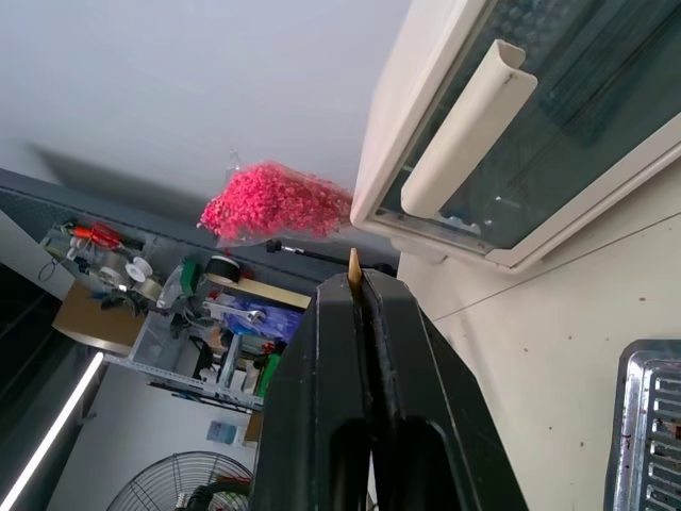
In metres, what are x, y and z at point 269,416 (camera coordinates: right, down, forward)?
(-0.009, 0.023, 0.061)

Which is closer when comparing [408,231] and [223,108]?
[408,231]

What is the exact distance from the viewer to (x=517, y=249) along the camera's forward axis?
15.13 inches

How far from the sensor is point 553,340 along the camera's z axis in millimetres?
369

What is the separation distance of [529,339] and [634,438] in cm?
15.4

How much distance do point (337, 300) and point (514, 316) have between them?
416mm

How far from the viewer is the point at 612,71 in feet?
0.826

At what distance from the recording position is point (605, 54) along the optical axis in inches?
9.67

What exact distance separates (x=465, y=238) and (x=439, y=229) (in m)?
0.026

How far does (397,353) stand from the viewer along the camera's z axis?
2.60 inches

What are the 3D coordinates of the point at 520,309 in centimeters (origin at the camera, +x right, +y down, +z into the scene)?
(19.4, 5.5, 43.6)

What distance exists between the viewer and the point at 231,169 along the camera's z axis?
22.68 inches

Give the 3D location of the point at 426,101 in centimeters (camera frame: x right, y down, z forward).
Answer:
(6.3, -10.6, 29.0)

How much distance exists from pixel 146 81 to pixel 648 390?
980 mm

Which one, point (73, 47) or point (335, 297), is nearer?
point (335, 297)

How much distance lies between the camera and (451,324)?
593 millimetres

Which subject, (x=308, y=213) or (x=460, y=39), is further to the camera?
(x=308, y=213)

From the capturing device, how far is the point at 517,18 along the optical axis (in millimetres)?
238

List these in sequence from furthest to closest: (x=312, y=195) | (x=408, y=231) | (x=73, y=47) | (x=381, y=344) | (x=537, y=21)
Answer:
(x=73, y=47), (x=312, y=195), (x=408, y=231), (x=537, y=21), (x=381, y=344)

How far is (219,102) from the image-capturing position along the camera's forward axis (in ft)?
2.949

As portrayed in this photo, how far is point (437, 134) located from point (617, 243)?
17.2 cm

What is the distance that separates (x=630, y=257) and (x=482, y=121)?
0.552 ft

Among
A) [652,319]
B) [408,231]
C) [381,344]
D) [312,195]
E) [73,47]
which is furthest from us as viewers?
[73,47]
